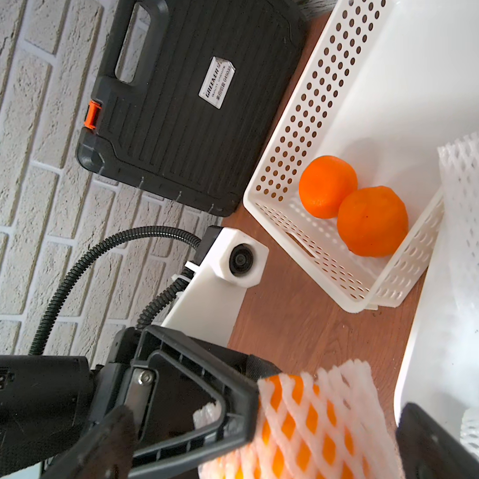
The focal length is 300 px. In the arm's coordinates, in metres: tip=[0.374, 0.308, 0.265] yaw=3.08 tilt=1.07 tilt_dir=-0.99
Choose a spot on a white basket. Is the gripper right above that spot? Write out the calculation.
White basket: at (415, 62)
Where the gripper would land: (296, 417)
Gap right in the image ~ -0.007 m, ignoring height (the point only appears right of the landing spot because of the viewpoint)
Gap up in the image ~ 0.337 m
Image right, in the arm's axes = (cos(yaw), sin(yaw)) = (cos(3.08), sin(3.08)) = (-0.998, 0.062)
Image up, in the arm's axes = (-sin(yaw), cos(yaw)) = (-0.062, -0.998)
Move = gap right * image right + gap up * image up = -0.007 * (-0.998, 0.062) + 0.337 * (-0.062, -0.998) = (-0.014, -0.337) m
Target = tip + move = (0.374, 0.308) + (-0.014, -0.337) = (0.360, -0.029) m
Length of the move = sqrt((-0.014)**2 + (-0.337)**2) = 0.337 m
Lined up (within 0.02 m)? 0.337 >= 0.02, so no
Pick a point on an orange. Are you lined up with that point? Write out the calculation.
Orange: at (374, 215)
Where the gripper would land: (296, 417)
Gap right in the image ~ -0.053 m, ignoring height (the point only appears right of the landing spot because of the viewpoint)
Gap up in the image ~ 0.146 m
Image right, in the arm's axes = (cos(yaw), sin(yaw)) = (cos(3.08), sin(3.08)) = (-0.998, 0.062)
Image up, in the arm's axes = (-sin(yaw), cos(yaw)) = (-0.062, -0.998)
Move = gap right * image right + gap up * image up = -0.053 * (-0.998, 0.062) + 0.146 * (-0.062, -0.998) = (0.044, -0.149) m
Target = tip + move = (0.374, 0.308) + (0.044, -0.149) = (0.418, 0.159) m
Length of the move = sqrt(0.044**2 + (-0.149)**2) = 0.155 m
Lined up (within 0.02 m)? 0.155 >= 0.02, so no
